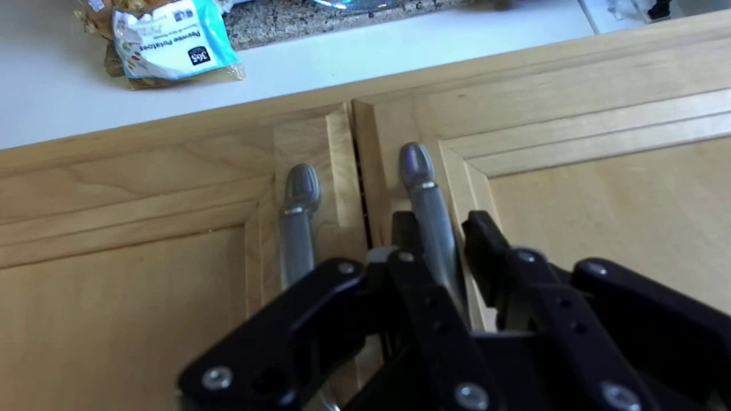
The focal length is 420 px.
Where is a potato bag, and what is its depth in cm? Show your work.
Pixel: (171, 43)
Opposite edges: (117, 52), (226, 31)
Size in the image = √((226 − 117)² + (52 − 31)²) = 111 px
Physical size ≈ 16.0 cm
Depth = focal length × physical size ÷ size in the image = 420 × 16.0 ÷ 111 = 60.5 cm
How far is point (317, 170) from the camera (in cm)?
19.8
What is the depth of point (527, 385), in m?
0.082
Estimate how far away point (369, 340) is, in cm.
15.2
